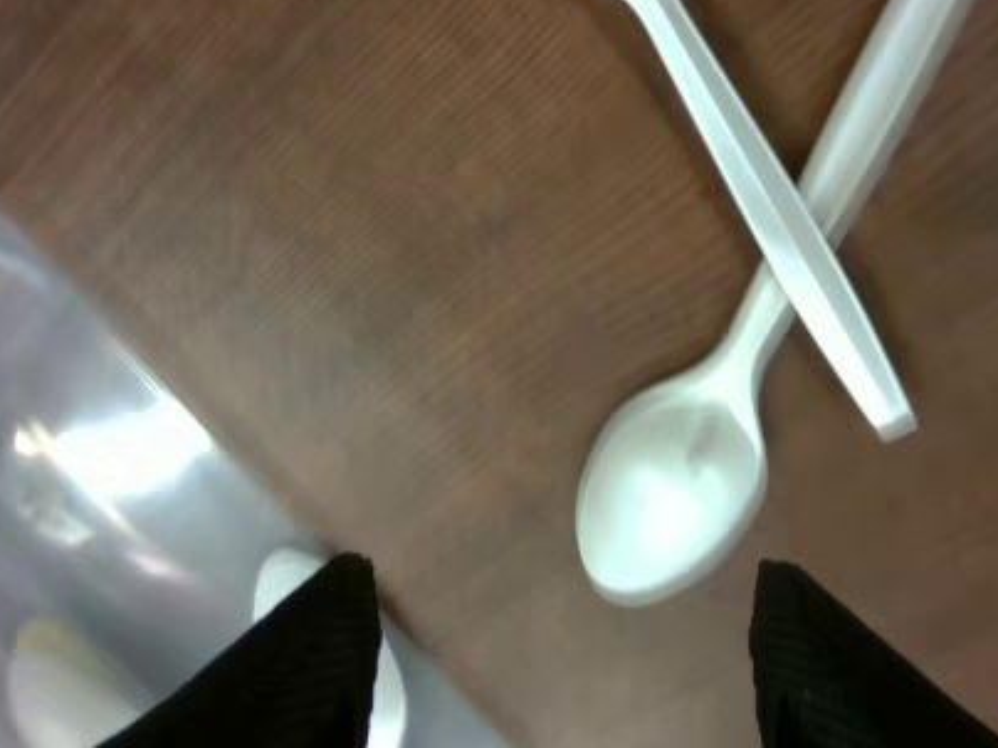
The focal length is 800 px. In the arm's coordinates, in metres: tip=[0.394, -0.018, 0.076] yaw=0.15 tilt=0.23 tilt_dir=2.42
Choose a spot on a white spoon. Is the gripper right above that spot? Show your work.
White spoon: at (678, 467)
Spot straight below the gripper: (624, 359)
Error right in the image ≈ 0.013 m
Error up in the image ≈ -0.023 m
Image right, in the arm's axes = (cos(yaw), sin(yaw)) = (cos(0.15), sin(0.15)) = (0.989, 0.149)
Image up, in the arm's axes = (-sin(yaw), cos(yaw)) = (-0.149, 0.989)
Move = error right × image right + error up × image up = 0.013 × (0.989, 0.149) + (-0.023) × (-0.149, 0.989) = (0.016, -0.021) m
Target = tip + move = (0.394, -0.018) + (0.016, -0.021) = (0.410, -0.039) m
Distance to move = √(0.016² + (-0.021)²) = 0.026 m
Lined up (within 0.02 m)? 0.026 ≥ 0.02, so no
